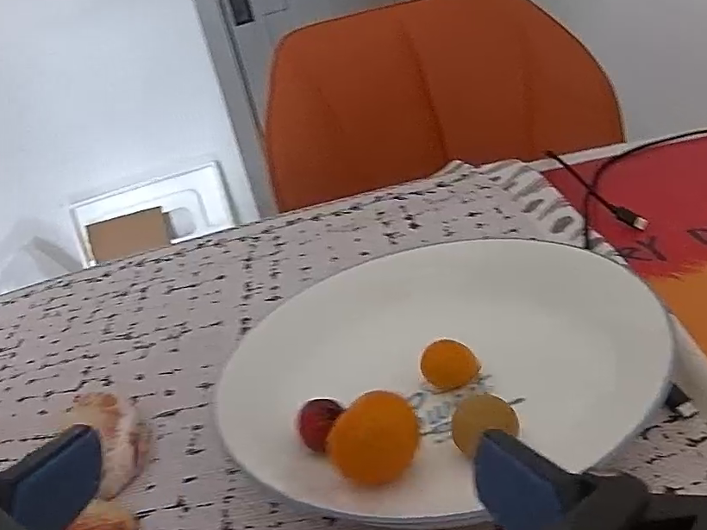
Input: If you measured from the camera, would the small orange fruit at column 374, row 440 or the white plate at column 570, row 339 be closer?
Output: the small orange fruit
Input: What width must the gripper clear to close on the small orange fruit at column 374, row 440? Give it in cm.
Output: 3.6 cm
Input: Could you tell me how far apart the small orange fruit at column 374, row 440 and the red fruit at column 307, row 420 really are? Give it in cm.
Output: 4.8 cm
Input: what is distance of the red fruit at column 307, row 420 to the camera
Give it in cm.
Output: 27.2 cm
